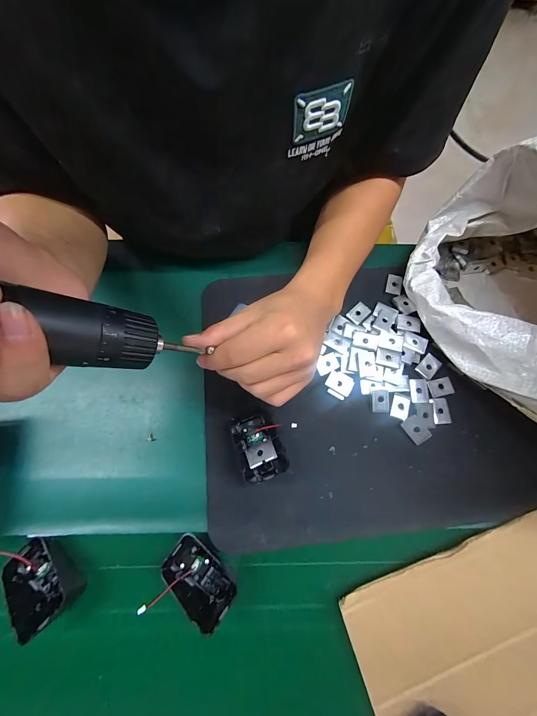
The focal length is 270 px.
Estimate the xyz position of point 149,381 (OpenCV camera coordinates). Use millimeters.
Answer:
(-138, 28, 315)

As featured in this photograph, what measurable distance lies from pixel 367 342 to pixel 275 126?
221mm

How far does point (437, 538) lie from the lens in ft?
0.870

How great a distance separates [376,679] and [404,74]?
48.4 centimetres

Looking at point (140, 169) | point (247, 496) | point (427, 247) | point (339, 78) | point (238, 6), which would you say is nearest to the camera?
point (238, 6)

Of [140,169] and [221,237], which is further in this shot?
[221,237]

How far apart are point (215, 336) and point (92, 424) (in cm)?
20.2

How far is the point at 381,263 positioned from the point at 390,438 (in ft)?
0.756

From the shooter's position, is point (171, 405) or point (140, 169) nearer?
point (140, 169)

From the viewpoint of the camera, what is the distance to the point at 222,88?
0.579ft

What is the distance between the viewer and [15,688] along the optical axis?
1.475 m

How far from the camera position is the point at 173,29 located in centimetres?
14.9

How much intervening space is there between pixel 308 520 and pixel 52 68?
0.385 meters

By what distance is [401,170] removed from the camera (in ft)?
0.932

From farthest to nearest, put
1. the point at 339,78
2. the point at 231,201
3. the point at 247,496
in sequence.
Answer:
the point at 247,496 > the point at 231,201 > the point at 339,78

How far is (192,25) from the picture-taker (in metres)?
0.149

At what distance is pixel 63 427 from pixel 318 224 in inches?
14.43

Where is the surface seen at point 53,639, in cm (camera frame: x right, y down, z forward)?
(-130.9, 171.5, 165.8)

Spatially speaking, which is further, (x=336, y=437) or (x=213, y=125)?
(x=336, y=437)

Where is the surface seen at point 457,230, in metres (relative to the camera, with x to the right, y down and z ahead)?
(0.211, -0.142, 0.304)

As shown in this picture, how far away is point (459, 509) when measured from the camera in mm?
275

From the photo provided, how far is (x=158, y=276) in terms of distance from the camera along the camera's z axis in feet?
1.072

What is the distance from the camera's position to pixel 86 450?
292 mm
